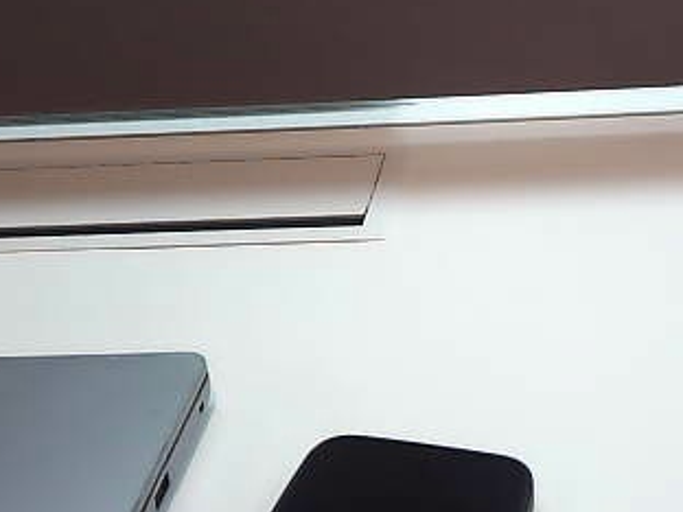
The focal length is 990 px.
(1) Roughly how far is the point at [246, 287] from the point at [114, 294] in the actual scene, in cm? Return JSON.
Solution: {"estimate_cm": 6.4}
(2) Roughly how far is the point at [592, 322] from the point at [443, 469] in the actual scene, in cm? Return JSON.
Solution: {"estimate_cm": 11.9}
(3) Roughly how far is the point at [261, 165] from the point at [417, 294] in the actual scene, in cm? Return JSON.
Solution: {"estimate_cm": 19.2}
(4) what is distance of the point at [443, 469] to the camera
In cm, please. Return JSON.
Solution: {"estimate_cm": 33.5}
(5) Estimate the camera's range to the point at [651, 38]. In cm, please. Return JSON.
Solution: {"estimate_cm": 57.2}
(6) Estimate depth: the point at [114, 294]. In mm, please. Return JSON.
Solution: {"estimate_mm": 498}
